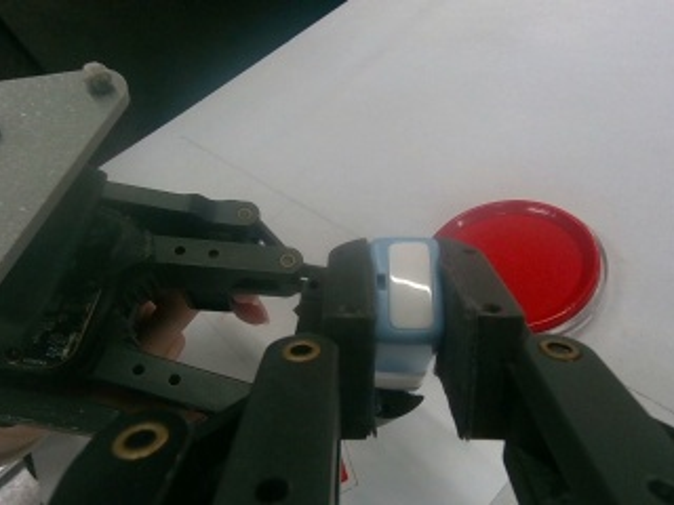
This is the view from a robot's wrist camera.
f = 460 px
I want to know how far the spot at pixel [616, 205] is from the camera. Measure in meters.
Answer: It's about 0.215 m away.
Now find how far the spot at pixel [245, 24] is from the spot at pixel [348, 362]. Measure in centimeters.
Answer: Looks like 102.3 cm.
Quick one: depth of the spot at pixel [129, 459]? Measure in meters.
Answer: Looks like 0.054 m.
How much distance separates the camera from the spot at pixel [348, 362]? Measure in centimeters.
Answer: Depth: 7.8 cm.
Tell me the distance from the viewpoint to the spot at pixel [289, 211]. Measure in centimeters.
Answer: Roughly 30.7 cm.
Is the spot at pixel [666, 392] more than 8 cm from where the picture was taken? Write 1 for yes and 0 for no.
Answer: 1
